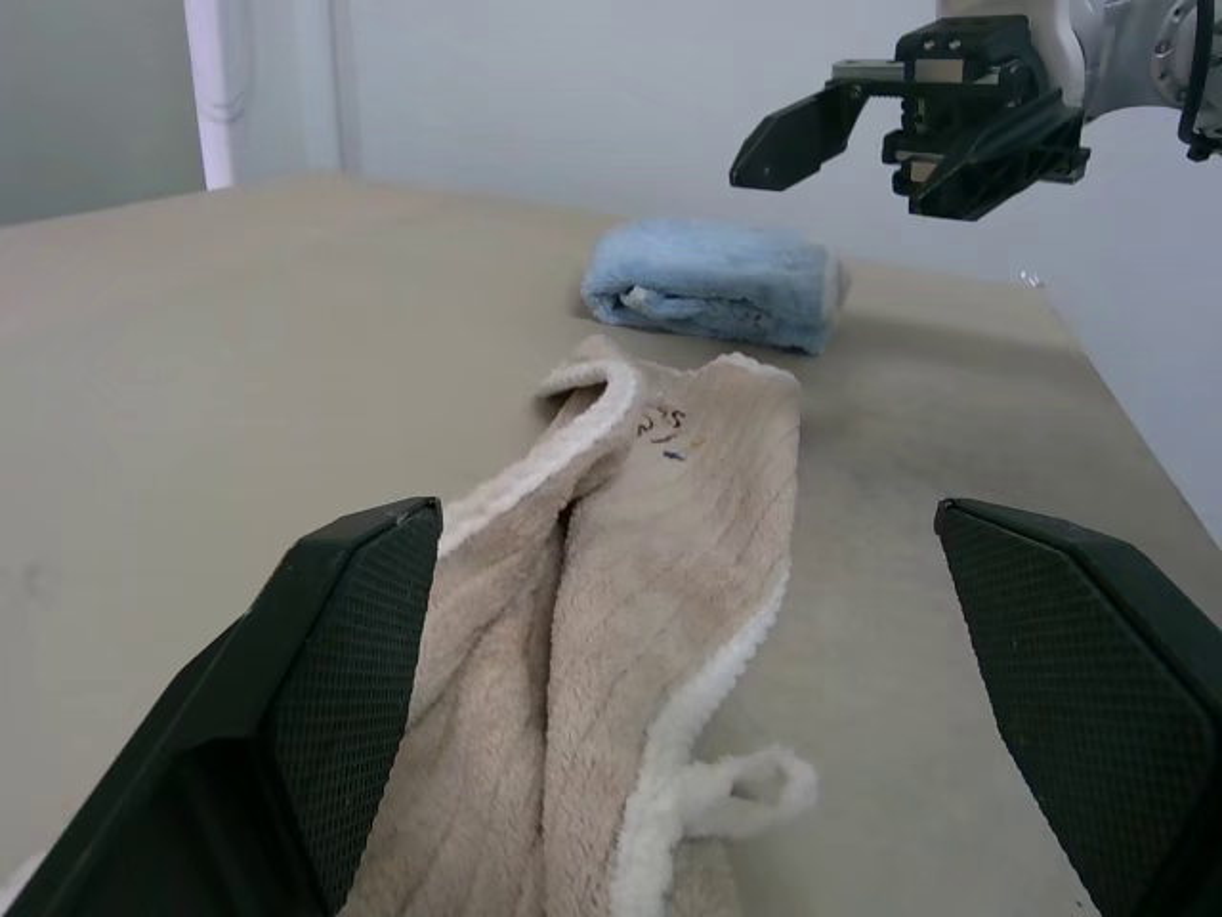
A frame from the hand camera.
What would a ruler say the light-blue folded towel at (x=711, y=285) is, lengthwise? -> I make the light-blue folded towel at (x=711, y=285) about 6.0 inches.
